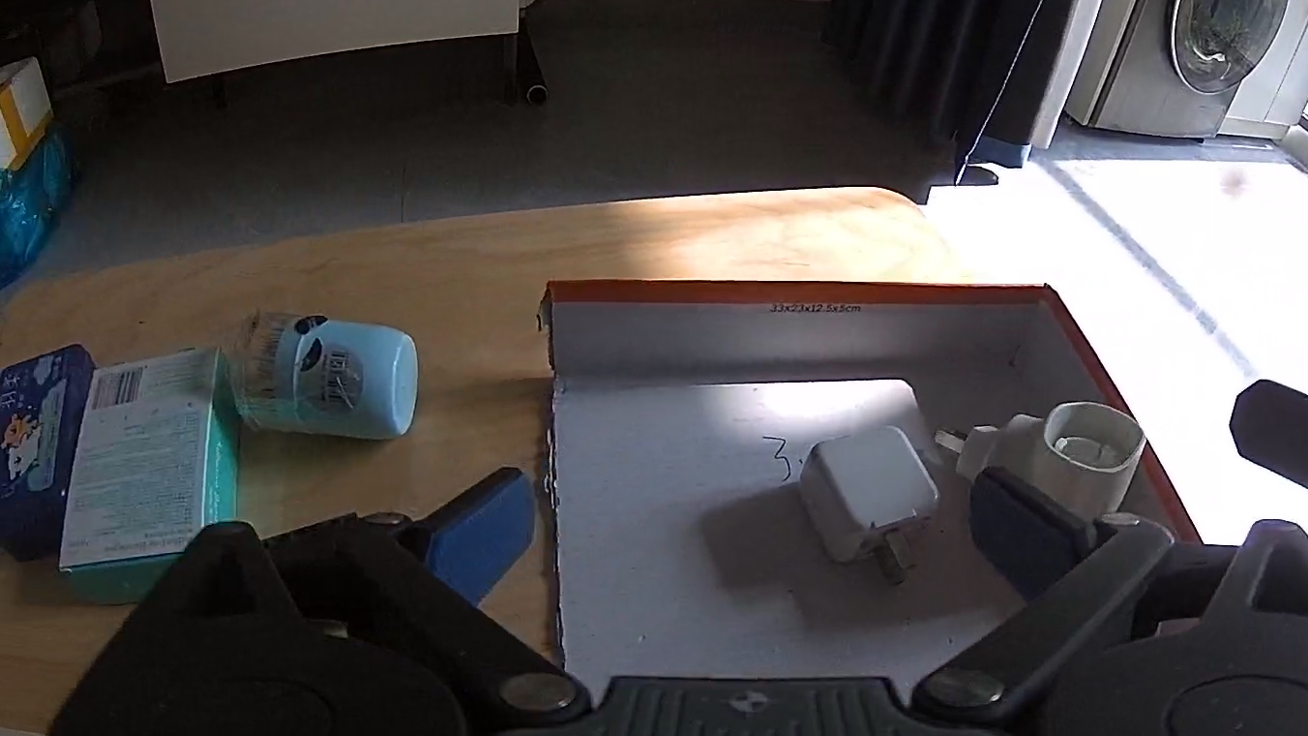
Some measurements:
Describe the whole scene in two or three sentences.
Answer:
A dark gripper with blue-tipped fingers reaches over a light wooden table. On the table are a shallow box holding two white plug-in items, a light blue container and two small packages. Behind the table is a grey floor, with bright sunlight falling on the right side of the room.
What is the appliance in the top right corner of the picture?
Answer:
It is a front-loading washing machine with a round door.
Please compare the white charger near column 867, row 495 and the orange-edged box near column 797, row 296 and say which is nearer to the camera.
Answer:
white charger
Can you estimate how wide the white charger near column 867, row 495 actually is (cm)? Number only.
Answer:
5
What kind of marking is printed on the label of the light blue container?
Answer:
A barcode
